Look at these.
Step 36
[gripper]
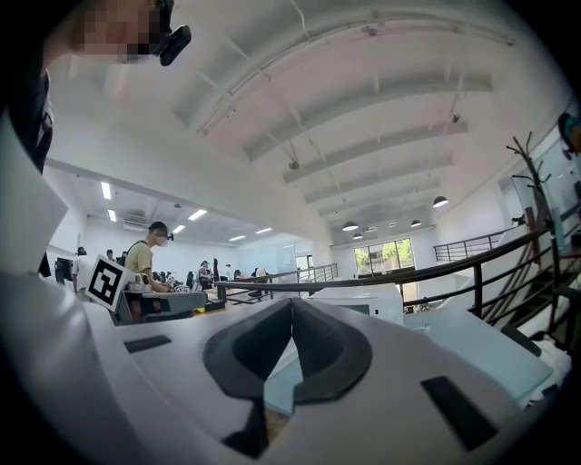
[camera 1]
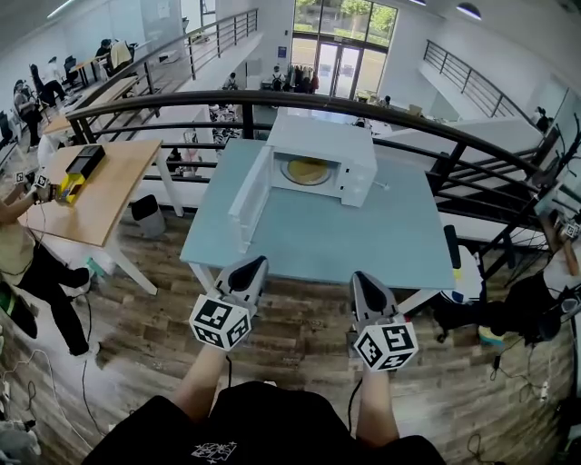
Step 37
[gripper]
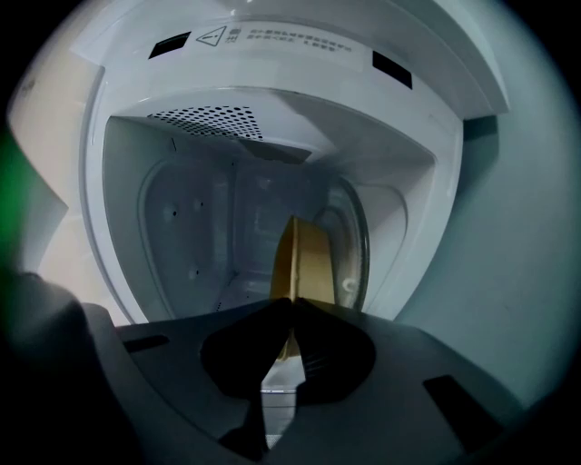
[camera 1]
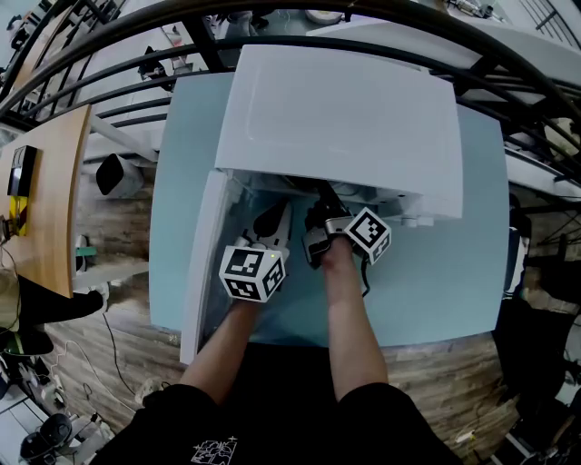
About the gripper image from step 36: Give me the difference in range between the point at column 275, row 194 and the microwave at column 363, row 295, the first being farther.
~3.12 metres.

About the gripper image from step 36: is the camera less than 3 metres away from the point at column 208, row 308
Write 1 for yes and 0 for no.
1

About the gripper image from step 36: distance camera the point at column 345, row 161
~3.24 metres.

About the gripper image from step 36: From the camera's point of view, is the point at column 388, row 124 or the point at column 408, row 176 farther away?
The point at column 408, row 176.

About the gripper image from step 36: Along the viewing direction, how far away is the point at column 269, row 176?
~3.59 metres.

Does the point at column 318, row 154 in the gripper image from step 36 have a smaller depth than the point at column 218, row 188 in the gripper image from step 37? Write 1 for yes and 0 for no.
0

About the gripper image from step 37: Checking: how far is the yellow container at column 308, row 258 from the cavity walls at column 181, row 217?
~0.17 metres.

